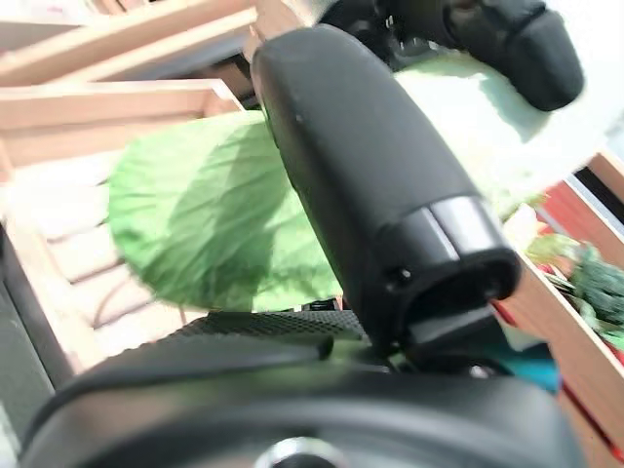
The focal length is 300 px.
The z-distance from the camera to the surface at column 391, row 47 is 0.19 m.
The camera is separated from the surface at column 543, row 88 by 0.12 m.
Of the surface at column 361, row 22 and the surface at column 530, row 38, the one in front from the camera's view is the surface at column 530, row 38.
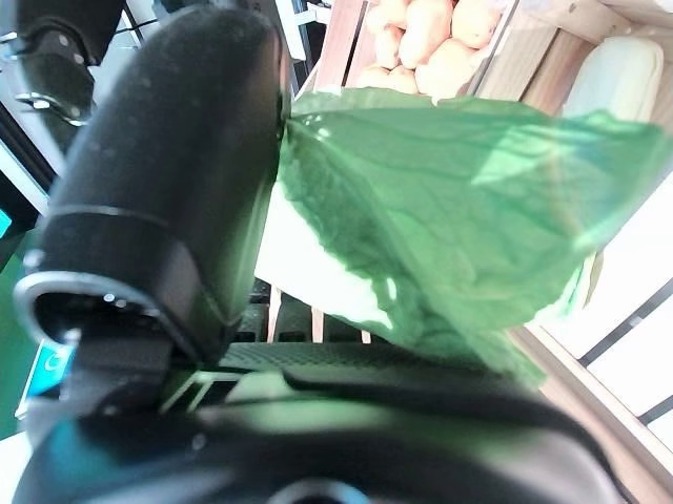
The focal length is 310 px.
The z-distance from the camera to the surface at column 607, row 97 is 0.31 m.
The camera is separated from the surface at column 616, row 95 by 0.31 m.
